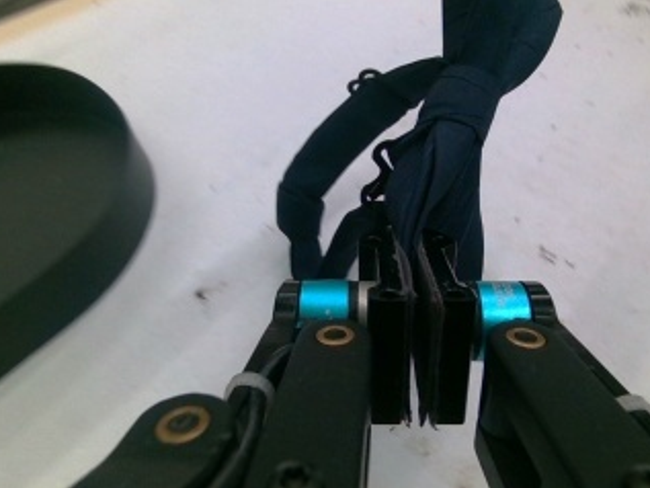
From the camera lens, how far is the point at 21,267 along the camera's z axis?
20.1 centimetres

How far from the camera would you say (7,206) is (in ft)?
0.727

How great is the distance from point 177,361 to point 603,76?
27.4cm

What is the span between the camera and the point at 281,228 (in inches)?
7.15

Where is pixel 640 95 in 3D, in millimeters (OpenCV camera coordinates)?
(180, -85, 239)

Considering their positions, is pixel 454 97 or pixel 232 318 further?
pixel 232 318

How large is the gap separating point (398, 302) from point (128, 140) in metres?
0.166

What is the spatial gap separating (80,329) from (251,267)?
0.070m

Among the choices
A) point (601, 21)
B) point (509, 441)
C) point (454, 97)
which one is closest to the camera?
point (509, 441)

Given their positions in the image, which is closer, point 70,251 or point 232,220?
point 70,251

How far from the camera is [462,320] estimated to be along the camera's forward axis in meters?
0.078

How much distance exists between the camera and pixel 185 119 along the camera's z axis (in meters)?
0.249

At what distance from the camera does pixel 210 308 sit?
18.3cm

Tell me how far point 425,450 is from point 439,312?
9.0cm

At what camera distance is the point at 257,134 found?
24.0 centimetres

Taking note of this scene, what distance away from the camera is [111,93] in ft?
0.876

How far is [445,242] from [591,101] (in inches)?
8.03

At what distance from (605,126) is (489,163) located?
0.073 m

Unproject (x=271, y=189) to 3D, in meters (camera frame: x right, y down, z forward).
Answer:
(-0.025, -0.026, 0.217)

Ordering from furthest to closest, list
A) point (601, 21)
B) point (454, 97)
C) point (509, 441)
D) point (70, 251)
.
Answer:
point (601, 21), point (70, 251), point (454, 97), point (509, 441)

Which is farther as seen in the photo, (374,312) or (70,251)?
(70,251)

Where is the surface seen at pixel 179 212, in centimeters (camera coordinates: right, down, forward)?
(-6.7, -1.5, 21.3)

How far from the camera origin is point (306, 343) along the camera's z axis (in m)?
0.071
